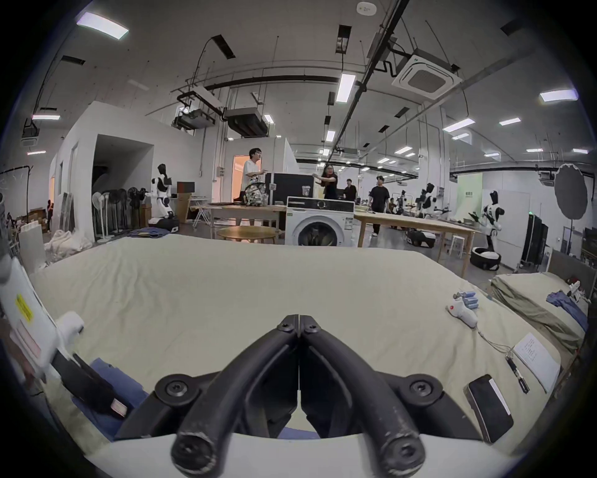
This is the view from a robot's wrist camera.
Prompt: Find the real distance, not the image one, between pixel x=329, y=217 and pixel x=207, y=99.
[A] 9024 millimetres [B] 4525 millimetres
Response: B

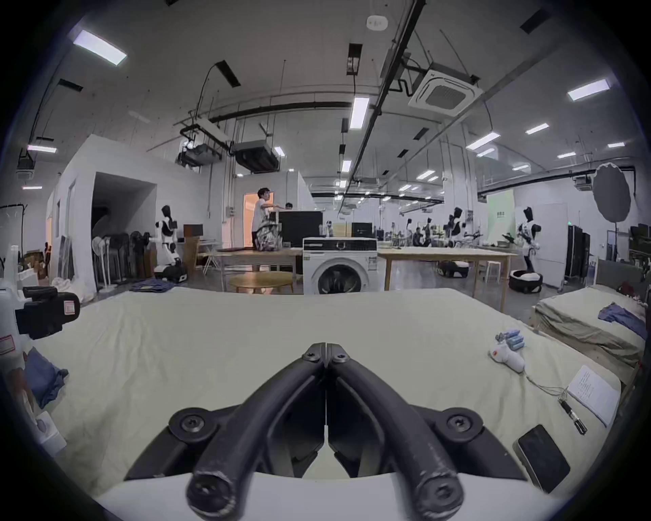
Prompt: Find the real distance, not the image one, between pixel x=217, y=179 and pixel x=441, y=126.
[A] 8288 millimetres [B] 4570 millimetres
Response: A

